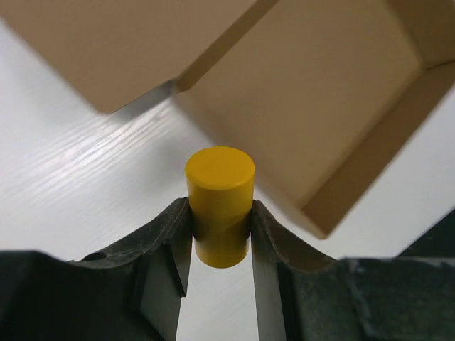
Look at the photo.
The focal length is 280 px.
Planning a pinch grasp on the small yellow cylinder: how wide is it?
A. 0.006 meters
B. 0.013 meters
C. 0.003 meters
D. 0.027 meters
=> D
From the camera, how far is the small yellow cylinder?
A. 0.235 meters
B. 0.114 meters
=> B
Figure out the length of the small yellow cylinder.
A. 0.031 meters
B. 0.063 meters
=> B
